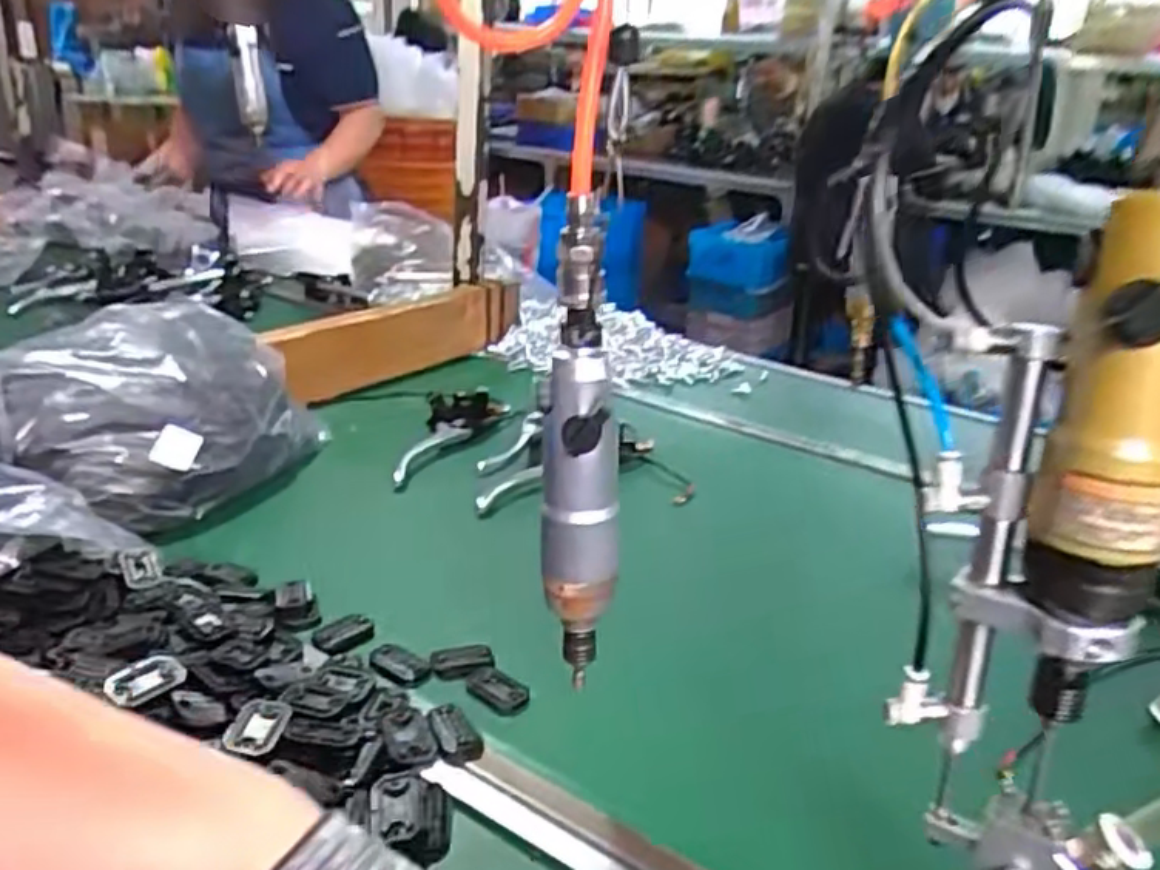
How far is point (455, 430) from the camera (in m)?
0.944
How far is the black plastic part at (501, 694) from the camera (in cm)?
58.4
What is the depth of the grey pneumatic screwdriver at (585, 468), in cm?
45.3
